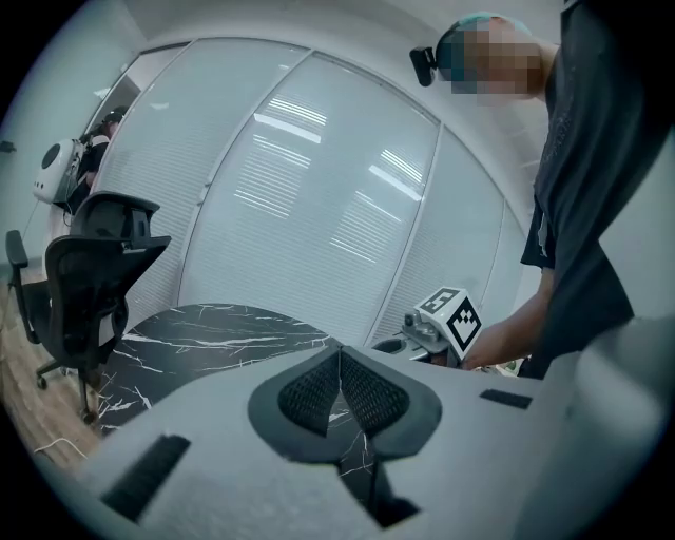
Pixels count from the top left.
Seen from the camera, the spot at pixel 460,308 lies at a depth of 17 centimeters.
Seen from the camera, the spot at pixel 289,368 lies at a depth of 7 centimeters.
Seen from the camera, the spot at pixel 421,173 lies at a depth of 87 centimeters.
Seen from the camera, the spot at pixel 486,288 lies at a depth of 121 centimeters.
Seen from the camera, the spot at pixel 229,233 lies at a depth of 65 centimeters.
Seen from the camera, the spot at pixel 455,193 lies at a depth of 96 centimeters.
